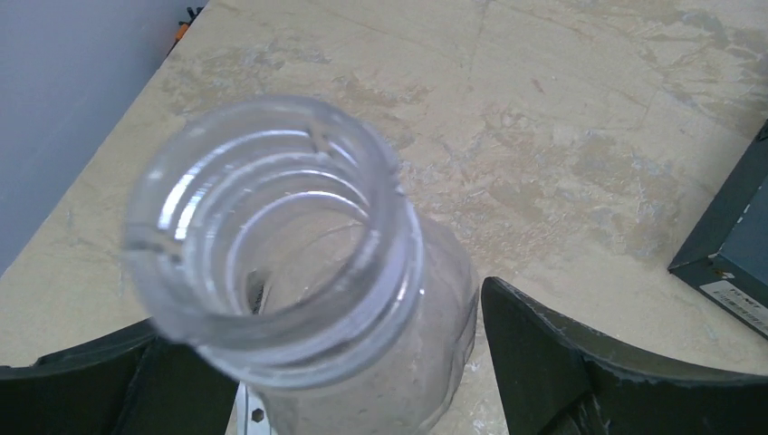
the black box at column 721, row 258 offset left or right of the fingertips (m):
right by 0.180
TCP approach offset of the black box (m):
0.038
